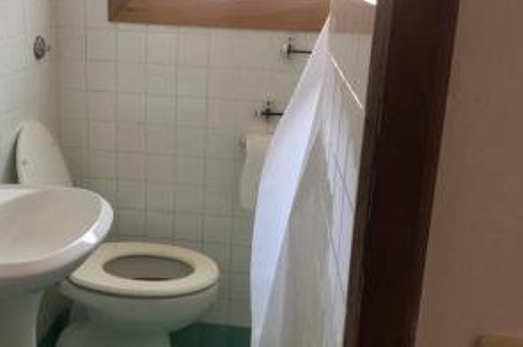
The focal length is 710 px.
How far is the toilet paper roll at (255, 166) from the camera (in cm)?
250.6
